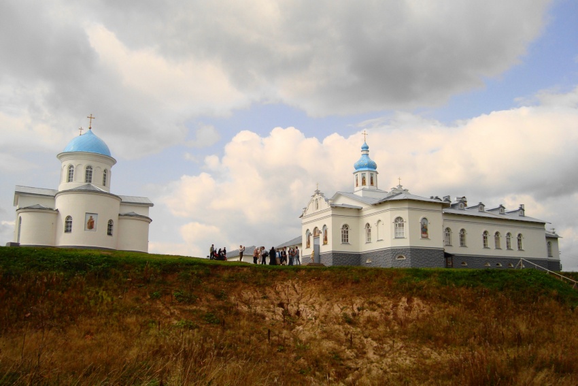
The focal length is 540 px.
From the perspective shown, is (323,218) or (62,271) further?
(323,218)

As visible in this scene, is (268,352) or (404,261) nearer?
(268,352)

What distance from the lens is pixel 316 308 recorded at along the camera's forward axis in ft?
79.0

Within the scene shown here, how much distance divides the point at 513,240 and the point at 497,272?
62.2 feet

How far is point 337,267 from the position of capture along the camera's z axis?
2800 cm

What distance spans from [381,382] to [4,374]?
11777 millimetres

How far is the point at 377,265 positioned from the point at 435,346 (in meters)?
17.2

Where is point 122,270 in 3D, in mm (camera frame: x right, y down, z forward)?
(-7480, 3488, 24109)

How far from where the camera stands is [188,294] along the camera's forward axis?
2331 centimetres

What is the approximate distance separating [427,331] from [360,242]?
1825 centimetres

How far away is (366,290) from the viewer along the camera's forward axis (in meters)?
25.6

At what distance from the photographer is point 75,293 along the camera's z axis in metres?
21.5

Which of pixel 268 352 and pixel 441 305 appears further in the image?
pixel 441 305

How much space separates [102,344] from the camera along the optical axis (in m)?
17.7

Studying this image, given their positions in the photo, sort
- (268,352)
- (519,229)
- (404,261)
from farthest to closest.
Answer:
(519,229)
(404,261)
(268,352)

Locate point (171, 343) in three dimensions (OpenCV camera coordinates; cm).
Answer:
(-390, 499, 1780)

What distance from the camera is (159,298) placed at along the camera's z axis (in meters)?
22.5

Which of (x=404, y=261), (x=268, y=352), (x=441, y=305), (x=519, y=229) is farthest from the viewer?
(x=519, y=229)

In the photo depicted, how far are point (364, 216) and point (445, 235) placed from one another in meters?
6.80

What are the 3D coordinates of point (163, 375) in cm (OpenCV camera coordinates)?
(-292, 423, 1245)

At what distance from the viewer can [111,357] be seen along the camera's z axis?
44.5 ft

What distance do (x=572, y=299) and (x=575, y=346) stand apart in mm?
7220

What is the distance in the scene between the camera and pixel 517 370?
55.3 ft
